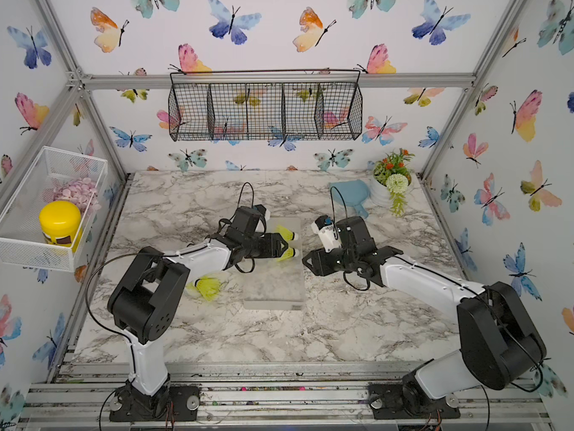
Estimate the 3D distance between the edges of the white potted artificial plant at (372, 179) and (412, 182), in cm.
12.0
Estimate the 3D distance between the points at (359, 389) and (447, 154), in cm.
85.5
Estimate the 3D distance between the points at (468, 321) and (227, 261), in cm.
44.2
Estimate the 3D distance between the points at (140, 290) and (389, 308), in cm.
69.7
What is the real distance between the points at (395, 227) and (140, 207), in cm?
89.8
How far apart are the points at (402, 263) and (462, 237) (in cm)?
61.6
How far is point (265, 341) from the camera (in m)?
0.848
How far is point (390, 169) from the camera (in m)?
1.045
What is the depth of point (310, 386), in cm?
78.3
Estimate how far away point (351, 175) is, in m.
1.244
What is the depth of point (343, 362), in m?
0.819
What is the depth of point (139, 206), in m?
1.149
